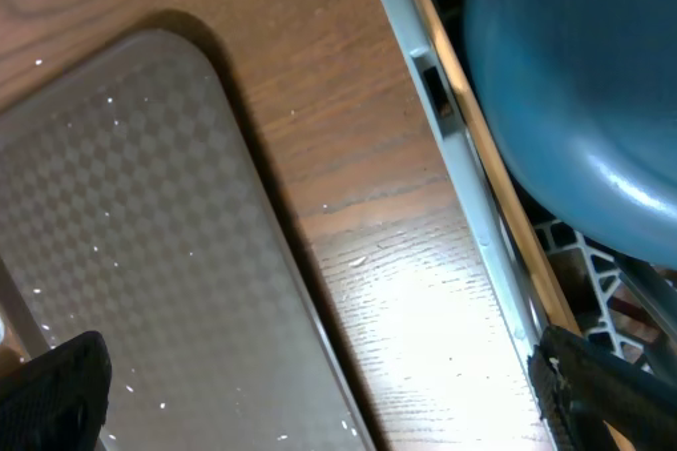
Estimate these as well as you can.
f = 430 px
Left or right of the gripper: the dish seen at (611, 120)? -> My answer: right.
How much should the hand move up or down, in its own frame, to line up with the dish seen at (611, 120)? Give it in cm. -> You'd move 4.0 centimetres up.
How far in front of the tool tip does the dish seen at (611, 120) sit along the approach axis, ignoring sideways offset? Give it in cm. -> About 6.4 centimetres.
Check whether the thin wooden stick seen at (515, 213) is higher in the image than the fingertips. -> Yes.
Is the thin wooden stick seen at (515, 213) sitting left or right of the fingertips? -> Looks like right.
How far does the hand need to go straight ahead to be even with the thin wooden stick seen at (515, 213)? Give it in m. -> The thin wooden stick seen at (515, 213): 0.090 metres.
